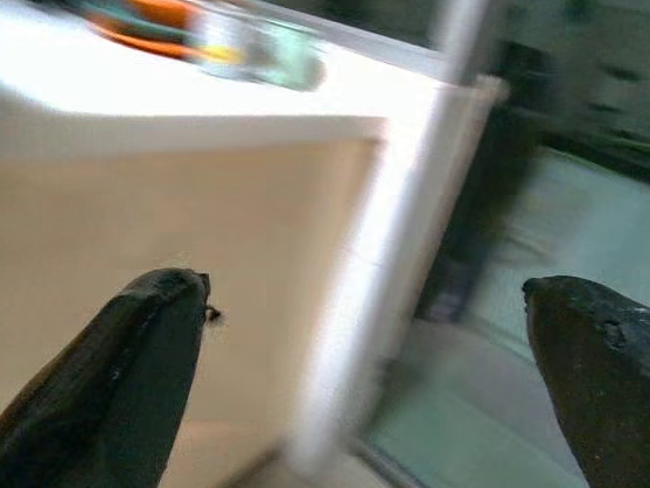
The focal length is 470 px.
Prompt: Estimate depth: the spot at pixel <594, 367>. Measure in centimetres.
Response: 7.4 centimetres.

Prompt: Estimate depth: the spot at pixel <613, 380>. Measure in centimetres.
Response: 6.9 centimetres.

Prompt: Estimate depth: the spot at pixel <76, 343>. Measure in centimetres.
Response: 7.1 centimetres.

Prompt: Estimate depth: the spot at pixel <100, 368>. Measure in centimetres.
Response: 6.5 centimetres.

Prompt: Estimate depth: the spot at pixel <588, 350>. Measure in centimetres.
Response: 7.4 centimetres.

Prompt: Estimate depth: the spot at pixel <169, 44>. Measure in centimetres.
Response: 66.8 centimetres.

